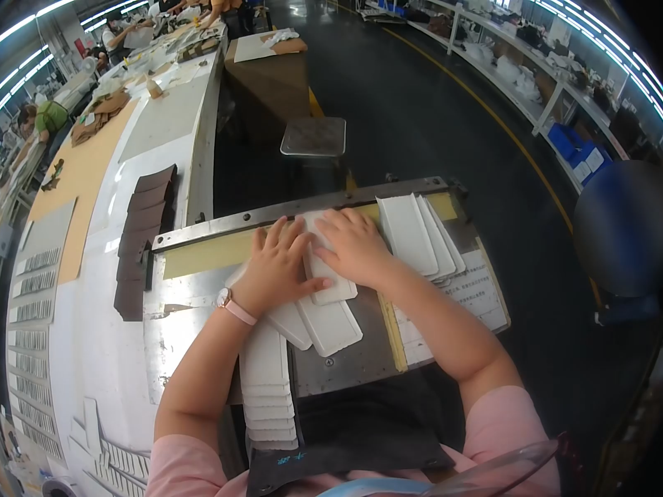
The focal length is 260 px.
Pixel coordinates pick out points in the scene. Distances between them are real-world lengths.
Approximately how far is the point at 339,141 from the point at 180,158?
69.6 centimetres

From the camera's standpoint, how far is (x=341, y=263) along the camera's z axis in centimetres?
36.1

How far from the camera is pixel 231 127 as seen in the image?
1599mm

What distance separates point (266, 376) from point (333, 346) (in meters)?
0.103

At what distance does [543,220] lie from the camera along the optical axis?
4.891ft

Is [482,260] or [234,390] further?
[482,260]

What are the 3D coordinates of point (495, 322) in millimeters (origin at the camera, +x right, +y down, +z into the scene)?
(278, 120, 352)

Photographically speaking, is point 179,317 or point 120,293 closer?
point 179,317

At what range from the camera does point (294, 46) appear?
109.2cm

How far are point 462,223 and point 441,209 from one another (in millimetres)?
50

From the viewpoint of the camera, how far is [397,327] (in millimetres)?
355

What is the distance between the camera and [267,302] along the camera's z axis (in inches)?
12.80

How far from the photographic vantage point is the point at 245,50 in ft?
3.596

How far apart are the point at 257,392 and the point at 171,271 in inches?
10.26

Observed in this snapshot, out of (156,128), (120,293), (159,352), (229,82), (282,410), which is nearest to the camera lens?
(282,410)

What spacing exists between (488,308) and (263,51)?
1.528 meters

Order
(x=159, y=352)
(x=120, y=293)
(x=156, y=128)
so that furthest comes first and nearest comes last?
1. (x=156, y=128)
2. (x=120, y=293)
3. (x=159, y=352)

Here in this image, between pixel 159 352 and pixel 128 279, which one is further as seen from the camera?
pixel 128 279

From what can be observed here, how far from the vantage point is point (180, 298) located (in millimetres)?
370

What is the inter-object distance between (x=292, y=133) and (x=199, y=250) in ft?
2.875

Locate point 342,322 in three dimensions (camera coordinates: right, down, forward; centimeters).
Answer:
(1.7, 10.7, 35.7)

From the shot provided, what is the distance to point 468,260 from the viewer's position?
1.324 ft

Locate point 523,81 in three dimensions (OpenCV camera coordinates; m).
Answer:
(2.439, -2.047, 1.947)
